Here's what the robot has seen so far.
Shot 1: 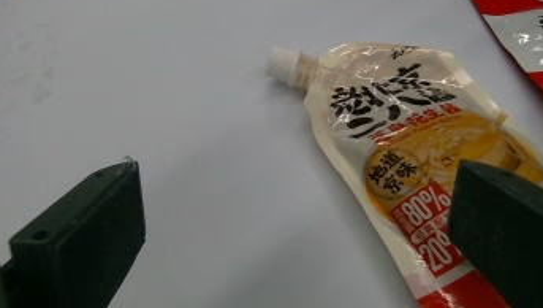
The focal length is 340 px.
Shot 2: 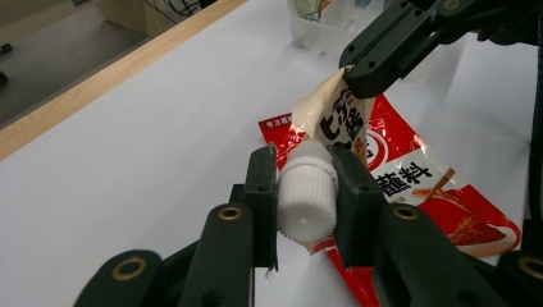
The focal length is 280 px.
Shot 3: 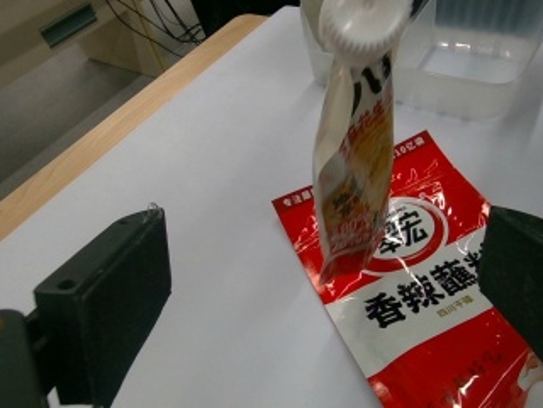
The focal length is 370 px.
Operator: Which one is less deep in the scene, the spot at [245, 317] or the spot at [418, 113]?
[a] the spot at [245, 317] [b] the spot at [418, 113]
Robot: a
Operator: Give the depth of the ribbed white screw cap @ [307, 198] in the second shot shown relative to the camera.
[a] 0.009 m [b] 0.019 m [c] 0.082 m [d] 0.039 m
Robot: c
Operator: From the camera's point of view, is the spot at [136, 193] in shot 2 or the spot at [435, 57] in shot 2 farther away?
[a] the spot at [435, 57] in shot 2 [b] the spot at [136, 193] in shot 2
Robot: a
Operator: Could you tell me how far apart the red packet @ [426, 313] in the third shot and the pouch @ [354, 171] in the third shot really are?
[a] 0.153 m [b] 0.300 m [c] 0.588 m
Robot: a
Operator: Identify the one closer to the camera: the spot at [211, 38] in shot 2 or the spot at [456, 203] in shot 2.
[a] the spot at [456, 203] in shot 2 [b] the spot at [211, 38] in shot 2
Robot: a
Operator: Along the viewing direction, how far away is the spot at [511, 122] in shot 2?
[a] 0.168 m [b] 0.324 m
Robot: b
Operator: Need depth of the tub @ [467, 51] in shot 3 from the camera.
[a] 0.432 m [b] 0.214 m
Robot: a
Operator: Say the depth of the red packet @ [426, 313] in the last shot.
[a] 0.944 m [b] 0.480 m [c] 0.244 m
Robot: c
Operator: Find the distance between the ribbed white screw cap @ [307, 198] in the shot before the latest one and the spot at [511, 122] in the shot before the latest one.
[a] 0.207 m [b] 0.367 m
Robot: b
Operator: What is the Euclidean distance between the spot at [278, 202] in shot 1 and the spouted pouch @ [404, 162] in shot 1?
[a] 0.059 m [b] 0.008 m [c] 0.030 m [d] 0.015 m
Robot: a
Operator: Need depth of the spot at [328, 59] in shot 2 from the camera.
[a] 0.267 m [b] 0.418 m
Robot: b
